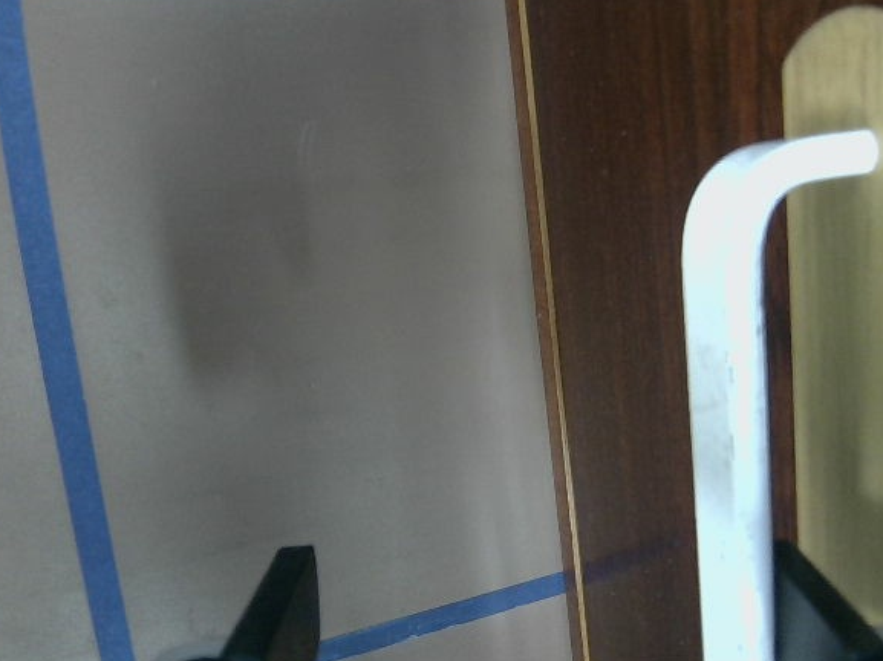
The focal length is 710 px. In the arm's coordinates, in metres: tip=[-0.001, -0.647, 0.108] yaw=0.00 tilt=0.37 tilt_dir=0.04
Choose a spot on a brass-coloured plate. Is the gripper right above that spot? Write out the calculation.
Brass-coloured plate: pixel (857, 68)
Spot straight below the gripper: (399, 432)
Offset right in the picture ≈ 0.043 m
Offset up in the picture ≈ 0.100 m
Picture right, in the arm's axes = (cos(yaw), sin(yaw)) = (cos(0.00), sin(0.00)) = (1.000, 0.000)
Picture up, in the arm's axes = (-sin(yaw), cos(yaw)) = (0.000, 1.000)
Move = offset right × picture right + offset up × picture up = 0.043 × (1.000, 0.000) + 0.100 × (0.000, 1.000) = (0.043, 0.100) m
Goal = tip + move = (-0.001, -0.647) + (0.043, 0.100) = (0.042, -0.547) m
Length of the move = √(0.043² + 0.100²) = 0.109 m
Lined up (within 0.02 m)? 0.109 ≥ 0.02, so no
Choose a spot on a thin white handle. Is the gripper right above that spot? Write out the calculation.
Thin white handle: pixel (738, 195)
Spot straight below the gripper: (399, 432)
Offset right in the picture ≈ 0.019 m
Offset up in the picture ≈ 0.078 m
Picture right, in the arm's axes = (cos(yaw), sin(yaw)) = (cos(0.00), sin(0.00)) = (1.000, 0.000)
Picture up, in the arm's axes = (-sin(yaw), cos(yaw)) = (0.000, 1.000)
Move = offset right × picture right + offset up × picture up = 0.019 × (1.000, 0.000) + 0.078 × (0.000, 1.000) = (0.019, 0.078) m
Goal = tip + move = (-0.001, -0.647) + (0.019, 0.078) = (0.018, -0.569) m
Length of the move = √(0.019² + 0.078²) = 0.080 m
Lined up (within 0.02 m)? 0.080 ≥ 0.02, so no
